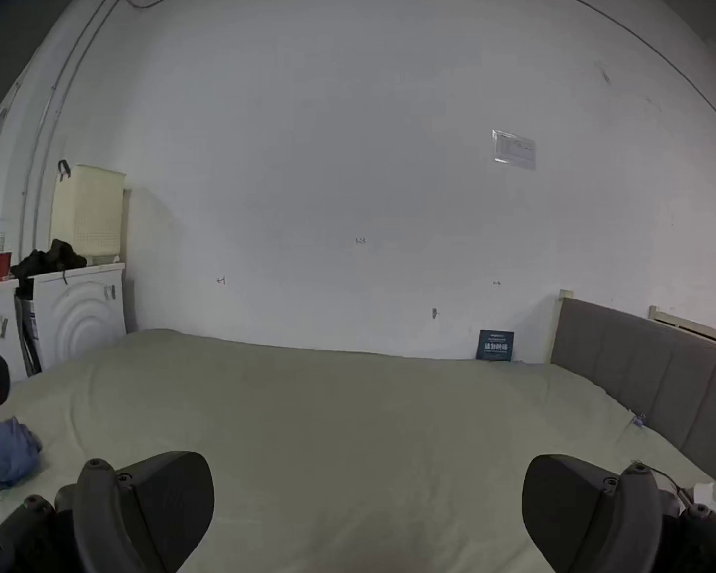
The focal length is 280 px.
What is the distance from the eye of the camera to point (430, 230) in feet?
3.719

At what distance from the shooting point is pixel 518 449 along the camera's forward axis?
0.467 metres

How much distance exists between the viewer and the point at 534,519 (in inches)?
2.21

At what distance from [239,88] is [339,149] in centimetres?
69.1

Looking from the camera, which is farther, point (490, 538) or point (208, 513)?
point (490, 538)

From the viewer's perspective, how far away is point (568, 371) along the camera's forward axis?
86.3cm

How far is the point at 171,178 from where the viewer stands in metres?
1.205

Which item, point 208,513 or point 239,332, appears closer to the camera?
point 208,513

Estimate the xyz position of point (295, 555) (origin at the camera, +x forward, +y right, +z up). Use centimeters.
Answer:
(24.5, -9.1, -35.1)

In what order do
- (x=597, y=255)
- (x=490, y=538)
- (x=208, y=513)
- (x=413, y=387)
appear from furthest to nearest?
(x=597, y=255), (x=413, y=387), (x=490, y=538), (x=208, y=513)

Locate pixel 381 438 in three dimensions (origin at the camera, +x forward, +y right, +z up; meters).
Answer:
(0.537, 0.048, -0.325)

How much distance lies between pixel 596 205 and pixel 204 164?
196.9cm

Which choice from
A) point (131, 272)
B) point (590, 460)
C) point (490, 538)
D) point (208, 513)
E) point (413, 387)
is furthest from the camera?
point (131, 272)

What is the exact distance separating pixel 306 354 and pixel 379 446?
0.589 metres

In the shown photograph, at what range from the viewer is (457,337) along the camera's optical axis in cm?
115.6

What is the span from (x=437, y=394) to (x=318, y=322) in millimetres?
624

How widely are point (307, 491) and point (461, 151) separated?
1.304 meters

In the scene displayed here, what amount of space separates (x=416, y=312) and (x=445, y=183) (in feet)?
1.874

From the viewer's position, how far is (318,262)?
1.178 m

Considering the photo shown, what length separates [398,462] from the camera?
45.6 cm

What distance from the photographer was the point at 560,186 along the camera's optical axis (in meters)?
1.060

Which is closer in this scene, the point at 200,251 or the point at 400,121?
the point at 400,121

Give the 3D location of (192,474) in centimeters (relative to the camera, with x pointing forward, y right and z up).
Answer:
(6.6, -5.6, -5.9)
